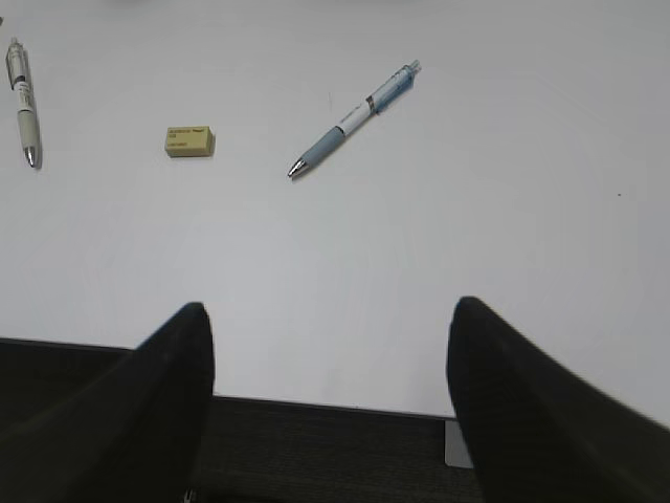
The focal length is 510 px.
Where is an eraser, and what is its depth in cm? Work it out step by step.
Pixel: (191, 141)
Opposite edges: (165, 141), (214, 141)
Size in the image = 214 - 165 = 49 px
Real size ≈ 3.5 cm
Distance from the camera = focal length * real size / size in the image = 510 * 3.5 / 49 = 36.4 cm
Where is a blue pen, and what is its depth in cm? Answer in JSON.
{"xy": [356, 117], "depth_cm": 39.0}
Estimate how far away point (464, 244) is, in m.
0.347
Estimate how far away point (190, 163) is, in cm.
39.0
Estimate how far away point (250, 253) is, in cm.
35.4
